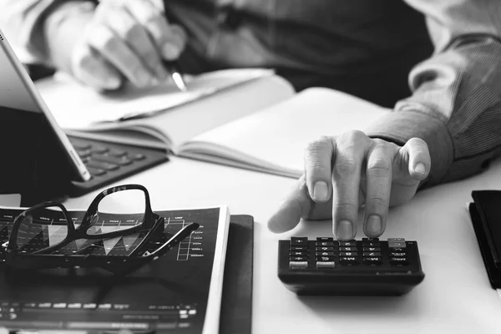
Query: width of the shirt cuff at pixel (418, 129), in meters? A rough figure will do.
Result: 0.08
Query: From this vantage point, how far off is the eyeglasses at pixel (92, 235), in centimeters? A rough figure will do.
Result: 74
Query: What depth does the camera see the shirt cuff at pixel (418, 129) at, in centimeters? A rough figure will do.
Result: 84
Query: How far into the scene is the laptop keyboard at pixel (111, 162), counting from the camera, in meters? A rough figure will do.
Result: 0.92
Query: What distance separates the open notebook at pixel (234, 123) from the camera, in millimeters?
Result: 966
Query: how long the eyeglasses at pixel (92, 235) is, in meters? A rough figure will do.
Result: 0.16
